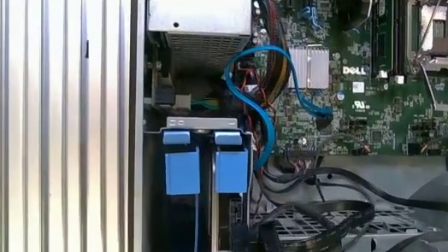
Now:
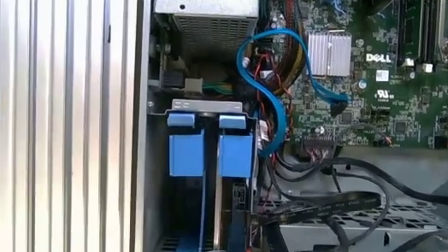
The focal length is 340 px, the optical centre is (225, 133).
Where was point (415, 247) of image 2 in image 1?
[401, 251]
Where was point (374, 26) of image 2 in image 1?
[348, 41]
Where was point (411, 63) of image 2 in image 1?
[385, 75]
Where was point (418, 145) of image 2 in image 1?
[393, 152]
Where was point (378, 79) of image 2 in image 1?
[354, 90]
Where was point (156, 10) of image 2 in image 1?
[149, 28]
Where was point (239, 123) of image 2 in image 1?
[235, 139]
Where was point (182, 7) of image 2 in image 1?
[176, 25]
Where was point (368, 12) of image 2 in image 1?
[344, 27]
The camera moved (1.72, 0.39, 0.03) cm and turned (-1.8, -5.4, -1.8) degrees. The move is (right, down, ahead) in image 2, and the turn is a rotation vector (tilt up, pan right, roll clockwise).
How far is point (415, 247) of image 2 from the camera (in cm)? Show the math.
In image 1: (401, 251)
Lens distortion: small
Without the rotation = (401, 251) rotated by (1.8, 5.4, 1.8) degrees = (438, 251)
Disparity in x = 438 − 415 = 23 px
Pixels from centre = 438 − 225 = 213 px
Depth = (focal length × move right − pixels from centre × move ahead) / disparity = (340 × 1.72 − 213 × 0.03) / 23 = (584.8 − 6.39) / 23 = 578.41 / 23 = 25.1 cm
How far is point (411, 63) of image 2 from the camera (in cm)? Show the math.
In image 1: (385, 75)
Lens distortion: small
Without the rotation = (385, 75) rotated by (1.8, 5.4, 1.8) degrees = (429, 67)
Disparity in x = 429 − 411 = 18 px
Pixels from centre = 429 − 225 = 204 px
Depth = (focal length × move right − pixels from centre × move ahead) / disparity = (340 × 1.72 − 204 × 0.03) / 18 = (584.8 − 6.12) / 18 = 578.68 / 18 = 32.1 cm
